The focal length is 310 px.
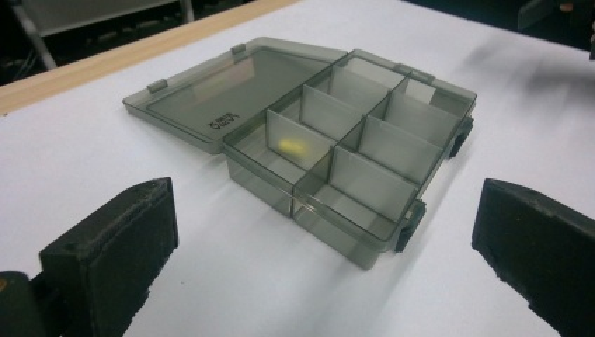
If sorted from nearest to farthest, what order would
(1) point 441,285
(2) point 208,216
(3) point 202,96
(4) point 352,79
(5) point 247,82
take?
(1) point 441,285 → (2) point 208,216 → (4) point 352,79 → (3) point 202,96 → (5) point 247,82

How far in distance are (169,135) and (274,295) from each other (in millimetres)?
177

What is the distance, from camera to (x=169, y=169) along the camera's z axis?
0.25m

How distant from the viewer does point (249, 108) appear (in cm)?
30.7

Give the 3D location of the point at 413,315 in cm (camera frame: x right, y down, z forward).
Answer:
(7.1, 9.0, 18.5)

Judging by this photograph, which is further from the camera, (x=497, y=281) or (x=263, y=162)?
(x=263, y=162)

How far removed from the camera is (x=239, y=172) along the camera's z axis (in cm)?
23.2

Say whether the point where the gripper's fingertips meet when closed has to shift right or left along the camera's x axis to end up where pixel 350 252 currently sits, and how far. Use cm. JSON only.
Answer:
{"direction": "right", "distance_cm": 2.5}

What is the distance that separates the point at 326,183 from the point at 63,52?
2019 mm

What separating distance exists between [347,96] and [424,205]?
0.15 meters

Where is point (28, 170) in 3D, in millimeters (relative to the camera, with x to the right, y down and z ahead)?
(-218, 2, 245)

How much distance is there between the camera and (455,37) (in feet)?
1.55

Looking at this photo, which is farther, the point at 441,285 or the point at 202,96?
the point at 202,96

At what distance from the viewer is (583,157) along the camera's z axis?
29.4 centimetres

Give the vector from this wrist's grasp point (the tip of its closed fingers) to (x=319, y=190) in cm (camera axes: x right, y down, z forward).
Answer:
(0.8, 1.0, 12.8)

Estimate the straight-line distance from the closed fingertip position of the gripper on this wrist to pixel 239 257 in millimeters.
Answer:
115

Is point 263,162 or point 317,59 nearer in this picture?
point 263,162

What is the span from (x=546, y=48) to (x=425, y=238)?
0.44m

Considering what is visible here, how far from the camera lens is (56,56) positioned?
5.304 ft

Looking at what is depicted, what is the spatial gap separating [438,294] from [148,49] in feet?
1.39

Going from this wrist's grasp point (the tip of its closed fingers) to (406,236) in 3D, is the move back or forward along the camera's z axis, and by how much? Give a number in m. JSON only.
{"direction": "forward", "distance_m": 0.081}

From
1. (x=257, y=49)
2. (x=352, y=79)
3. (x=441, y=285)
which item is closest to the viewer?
(x=441, y=285)

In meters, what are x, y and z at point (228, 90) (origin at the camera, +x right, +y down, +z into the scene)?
(-0.075, -0.084, 0.327)

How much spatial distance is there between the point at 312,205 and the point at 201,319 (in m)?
0.09

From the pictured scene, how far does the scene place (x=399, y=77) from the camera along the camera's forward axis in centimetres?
31.3

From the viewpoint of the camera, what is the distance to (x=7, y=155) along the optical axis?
0.25 metres

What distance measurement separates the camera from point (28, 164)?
0.25m
